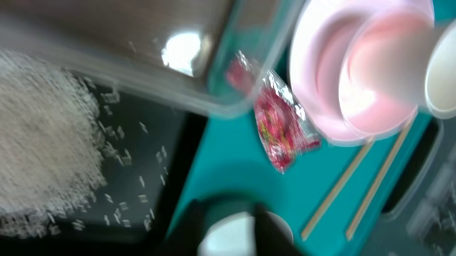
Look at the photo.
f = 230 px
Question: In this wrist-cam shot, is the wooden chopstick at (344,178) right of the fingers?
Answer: yes

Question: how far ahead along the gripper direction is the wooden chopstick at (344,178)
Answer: Roughly 7.1 in.

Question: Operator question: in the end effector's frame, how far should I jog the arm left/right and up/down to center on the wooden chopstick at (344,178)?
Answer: 6.2 in right, then 4.9 in down.

